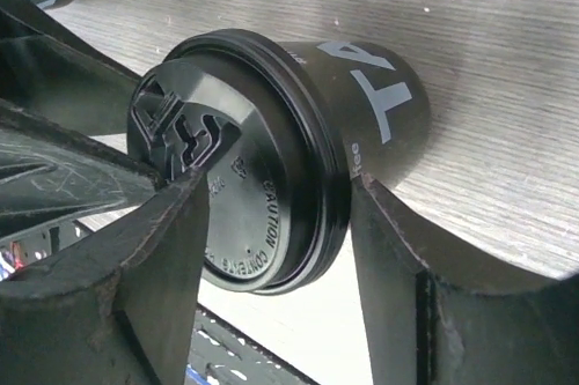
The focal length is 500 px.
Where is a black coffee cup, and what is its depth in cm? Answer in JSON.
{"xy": [292, 115], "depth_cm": 14.0}
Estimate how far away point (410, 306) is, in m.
0.076
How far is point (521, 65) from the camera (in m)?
0.193
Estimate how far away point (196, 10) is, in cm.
29.5
